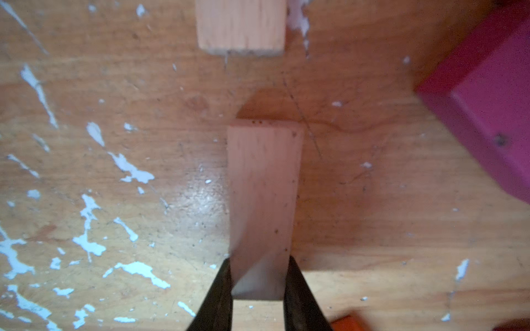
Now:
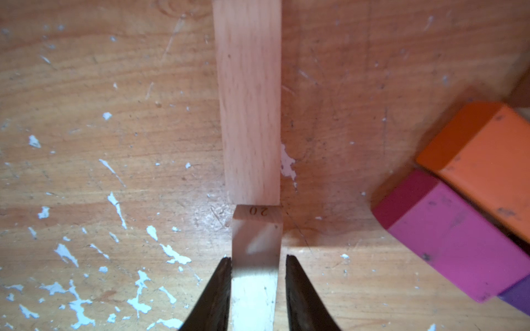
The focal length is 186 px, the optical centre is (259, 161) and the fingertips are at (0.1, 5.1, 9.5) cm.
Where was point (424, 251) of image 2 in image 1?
[499, 130]
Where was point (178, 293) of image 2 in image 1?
[140, 227]
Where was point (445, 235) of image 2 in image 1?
out of view
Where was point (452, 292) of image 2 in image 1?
[499, 215]
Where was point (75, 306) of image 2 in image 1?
[5, 249]
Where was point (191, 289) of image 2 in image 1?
[157, 220]
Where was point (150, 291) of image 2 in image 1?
[102, 224]
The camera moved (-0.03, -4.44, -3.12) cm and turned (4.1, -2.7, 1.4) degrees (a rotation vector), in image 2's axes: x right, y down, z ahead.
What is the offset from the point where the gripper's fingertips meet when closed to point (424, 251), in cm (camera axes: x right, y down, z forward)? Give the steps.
In image 1: (499, 130)
Lens distortion: small
Corrected for the turn = (499, 130) rotated by (-4.1, 2.7, -1.4) degrees = (520, 136)
Parallax in y = 136 − 251 = -115 px
Pixels from centre = 136 − 161 = -25 px
Depth = (focal length × move down − pixels from centre × move ahead) / parallax = (186 × (-4.44) − (-25) × (-3.12)) / (-115) = (-825.84 − 78) / (-115) = -903.84 / (-115) = 7.9 cm
Right of the camera ≈ 7.0 cm
Down from the camera ≈ 3.6 cm
From the fingertips = (right, down, depth) − fingertips = (7.0, 3.6, 7.9) − (0.1, 5.1, 9.5) = (6.9, -1.5, -1.6) cm
Would closing now pinch that exact spot? no
